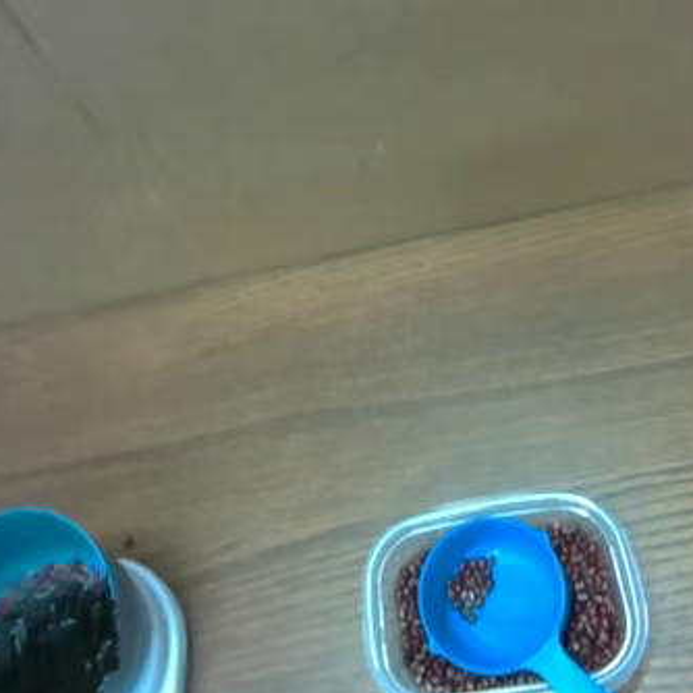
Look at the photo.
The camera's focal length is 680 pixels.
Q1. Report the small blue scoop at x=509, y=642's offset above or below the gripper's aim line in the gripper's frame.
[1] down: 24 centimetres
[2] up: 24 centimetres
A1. [1]

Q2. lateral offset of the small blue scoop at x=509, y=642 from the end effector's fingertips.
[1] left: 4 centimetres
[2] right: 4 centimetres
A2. [2]

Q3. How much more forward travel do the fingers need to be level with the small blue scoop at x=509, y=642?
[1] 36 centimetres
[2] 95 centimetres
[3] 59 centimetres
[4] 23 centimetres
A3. [4]

